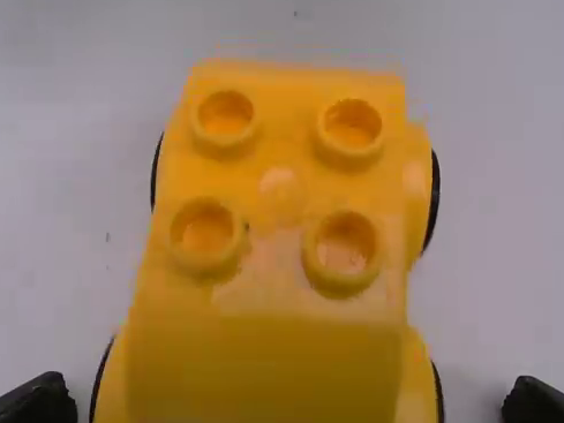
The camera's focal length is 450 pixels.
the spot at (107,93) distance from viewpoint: 0.139 m
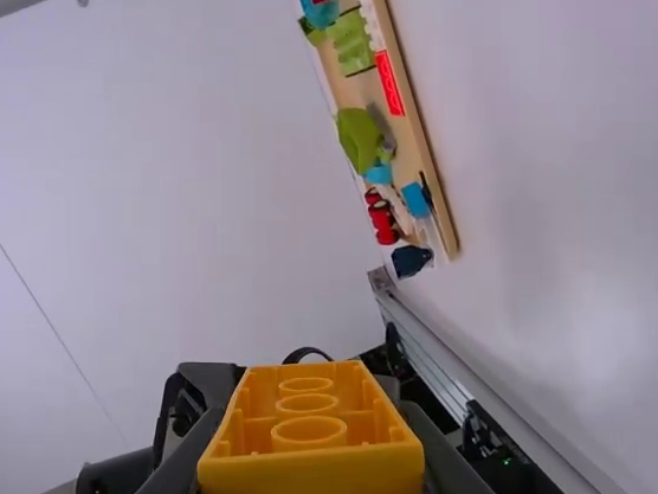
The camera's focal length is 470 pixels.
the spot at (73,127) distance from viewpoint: 0.722 m
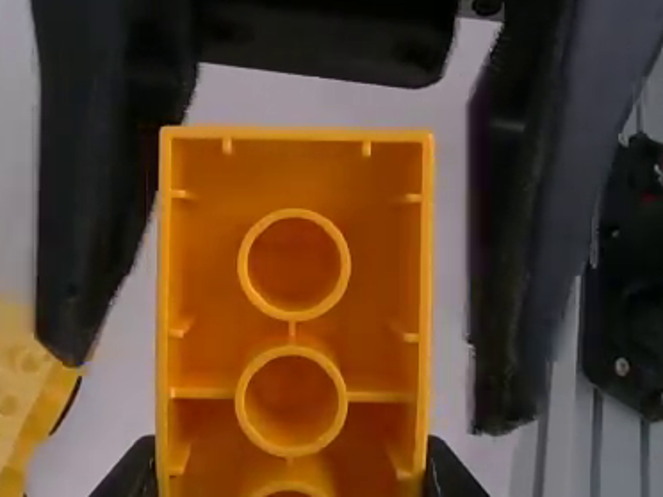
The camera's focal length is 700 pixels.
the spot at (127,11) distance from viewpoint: 0.087 m
